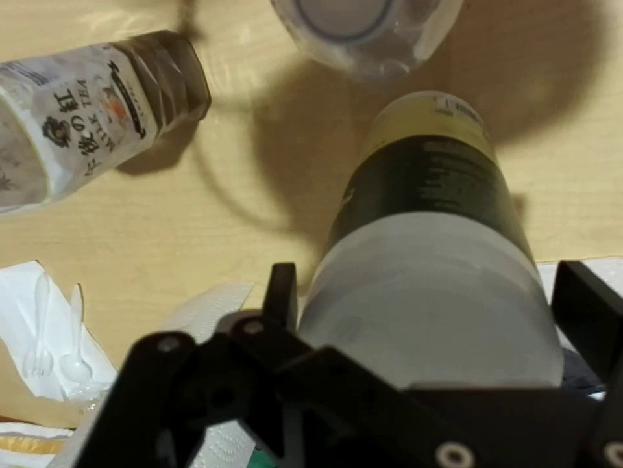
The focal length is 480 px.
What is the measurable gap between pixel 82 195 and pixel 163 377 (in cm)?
36.2

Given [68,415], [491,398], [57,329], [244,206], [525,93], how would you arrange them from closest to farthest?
[491,398] → [525,93] → [244,206] → [57,329] → [68,415]

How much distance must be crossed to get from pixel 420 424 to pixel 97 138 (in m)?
0.210

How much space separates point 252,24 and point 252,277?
8.00 inches

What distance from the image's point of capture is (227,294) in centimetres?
41.1

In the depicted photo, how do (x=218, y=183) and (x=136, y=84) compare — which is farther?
(x=218, y=183)

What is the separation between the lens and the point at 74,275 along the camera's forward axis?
461mm

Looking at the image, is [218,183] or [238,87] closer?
[238,87]

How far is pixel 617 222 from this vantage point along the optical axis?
1.066ft

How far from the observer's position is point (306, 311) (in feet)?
0.470

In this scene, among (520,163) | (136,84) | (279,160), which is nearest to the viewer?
(136,84)

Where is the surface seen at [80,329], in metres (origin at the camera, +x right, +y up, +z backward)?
(-0.231, -0.095, -0.492)

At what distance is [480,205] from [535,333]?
0.150 ft

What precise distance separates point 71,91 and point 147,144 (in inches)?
2.36

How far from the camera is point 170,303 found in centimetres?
45.2

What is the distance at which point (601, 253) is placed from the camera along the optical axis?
1.110 feet

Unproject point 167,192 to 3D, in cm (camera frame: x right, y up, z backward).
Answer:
(-11.7, 3.4, -39.5)

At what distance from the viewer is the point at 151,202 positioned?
40.3 centimetres

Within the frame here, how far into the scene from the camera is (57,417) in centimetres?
57.5

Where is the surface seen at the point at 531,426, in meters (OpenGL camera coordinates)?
(0.040, -0.035, -0.084)

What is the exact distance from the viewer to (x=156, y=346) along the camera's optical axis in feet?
0.348

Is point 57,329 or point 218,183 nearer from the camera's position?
point 218,183
